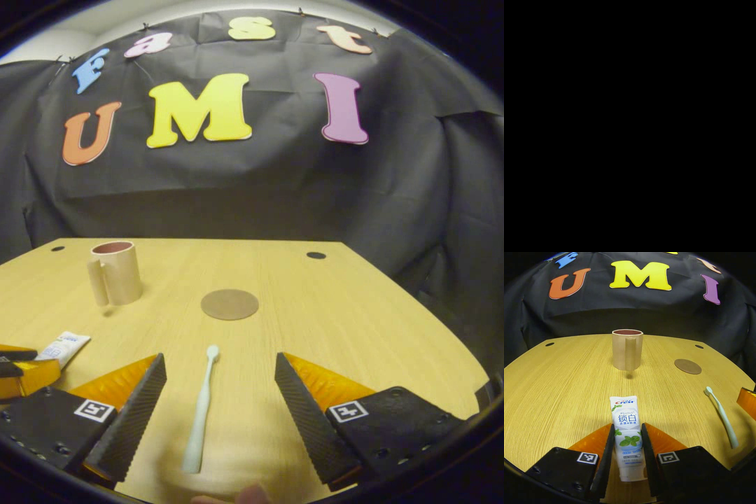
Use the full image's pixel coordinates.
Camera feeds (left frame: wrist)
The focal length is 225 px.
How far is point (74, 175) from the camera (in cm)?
72.6
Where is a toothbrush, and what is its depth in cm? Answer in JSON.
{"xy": [202, 413], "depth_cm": 15.3}
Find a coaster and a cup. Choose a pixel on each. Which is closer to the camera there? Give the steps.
Coaster: at (229, 304), depth ≈ 34.7 cm
Cup: at (116, 272), depth ≈ 31.5 cm
Compare the depths: 31.5 < 34.7
Answer: cup
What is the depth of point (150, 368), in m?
0.117
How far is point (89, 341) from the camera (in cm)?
24.1
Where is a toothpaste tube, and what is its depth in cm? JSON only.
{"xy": [66, 345], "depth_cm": 21.5}
